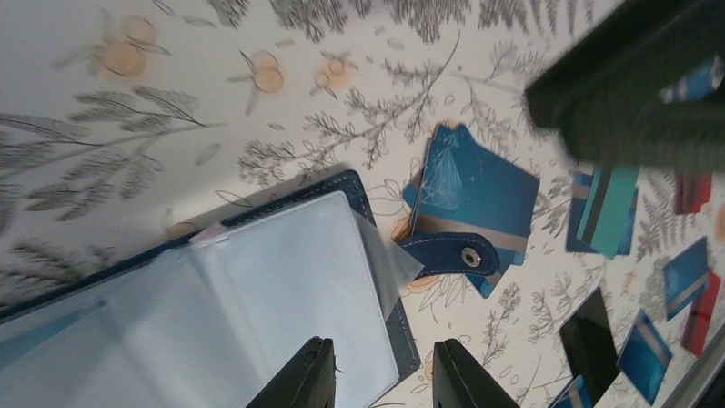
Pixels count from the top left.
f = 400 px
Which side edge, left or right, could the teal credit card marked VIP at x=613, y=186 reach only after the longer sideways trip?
left
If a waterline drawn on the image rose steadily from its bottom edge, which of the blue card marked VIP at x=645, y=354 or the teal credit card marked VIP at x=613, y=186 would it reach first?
the blue card marked VIP
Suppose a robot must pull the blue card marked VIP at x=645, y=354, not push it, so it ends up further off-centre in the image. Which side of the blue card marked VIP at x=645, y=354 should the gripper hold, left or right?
right
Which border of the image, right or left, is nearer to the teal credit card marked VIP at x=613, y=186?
right
